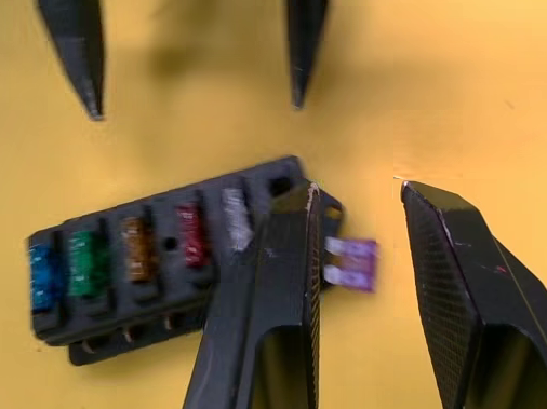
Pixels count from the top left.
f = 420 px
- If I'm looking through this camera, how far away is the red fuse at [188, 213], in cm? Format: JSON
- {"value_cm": 15.2}
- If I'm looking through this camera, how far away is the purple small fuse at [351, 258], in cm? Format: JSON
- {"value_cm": 14.6}
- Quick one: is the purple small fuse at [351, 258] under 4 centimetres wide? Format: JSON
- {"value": true}
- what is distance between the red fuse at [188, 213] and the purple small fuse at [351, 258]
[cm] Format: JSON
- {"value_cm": 6.1}
